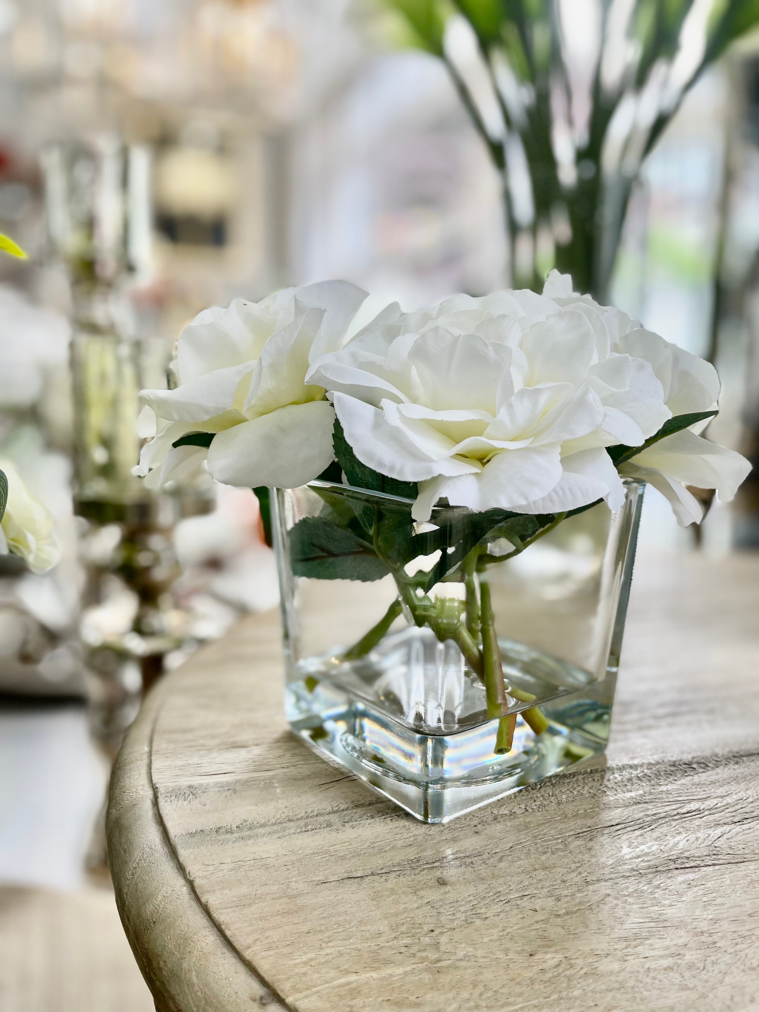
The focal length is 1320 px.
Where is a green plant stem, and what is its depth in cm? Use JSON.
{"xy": [465, 639], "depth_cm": 49.6}
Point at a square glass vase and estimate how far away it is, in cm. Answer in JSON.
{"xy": [437, 641], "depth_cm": 50.1}
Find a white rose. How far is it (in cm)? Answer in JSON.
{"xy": [495, 400], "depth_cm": 43.9}
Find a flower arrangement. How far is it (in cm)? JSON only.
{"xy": [439, 438], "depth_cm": 44.2}
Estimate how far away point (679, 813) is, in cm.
49.8
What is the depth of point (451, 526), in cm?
46.0
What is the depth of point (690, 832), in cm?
48.5
